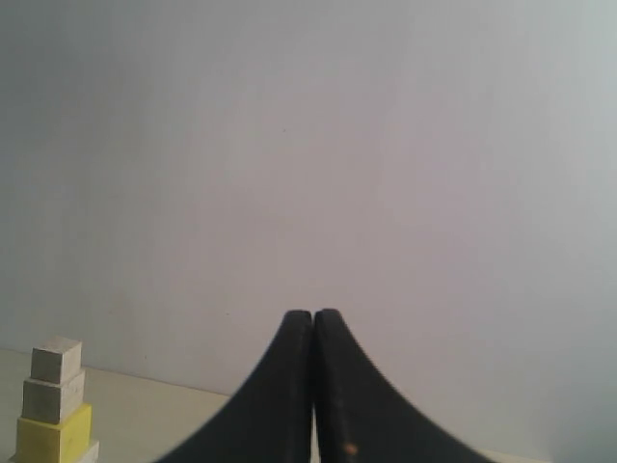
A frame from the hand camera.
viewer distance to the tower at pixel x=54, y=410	57.7 centimeters
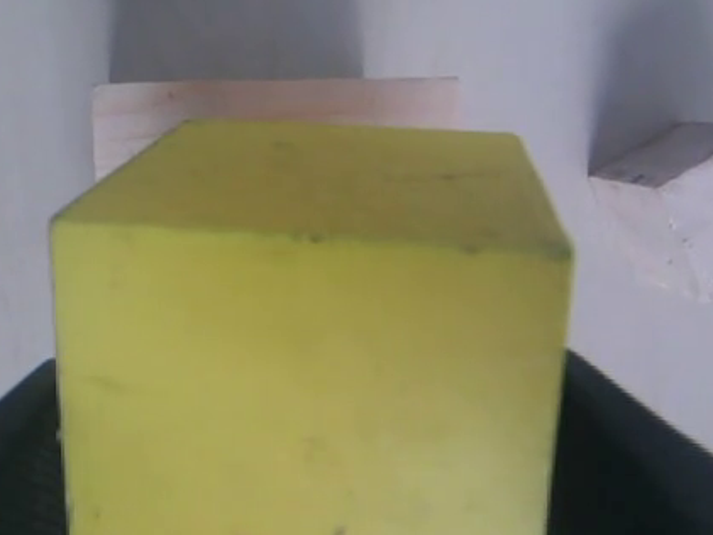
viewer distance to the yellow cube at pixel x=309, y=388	9.9 centimeters
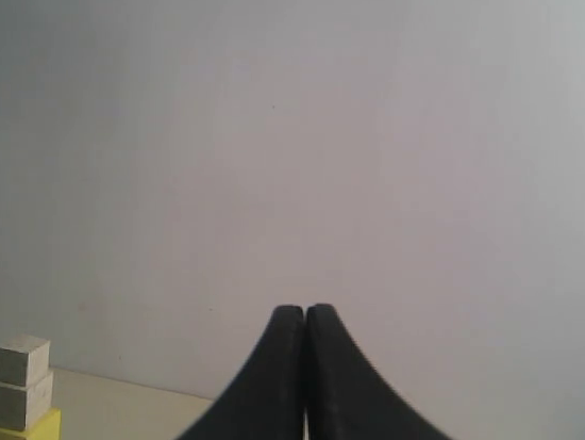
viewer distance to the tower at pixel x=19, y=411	58.9 centimeters
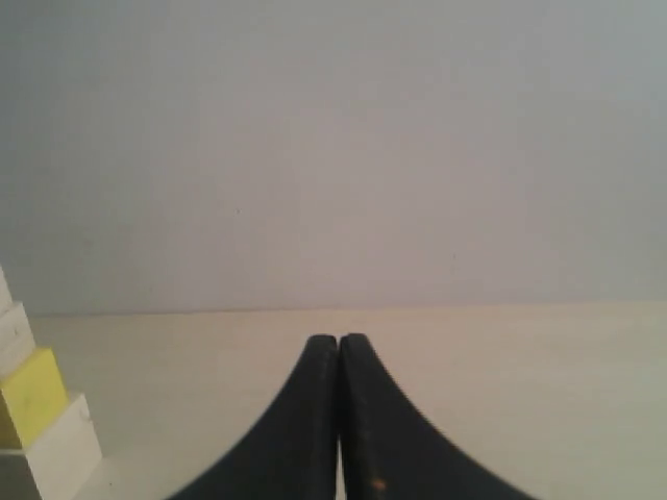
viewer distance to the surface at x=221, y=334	71.5 centimeters
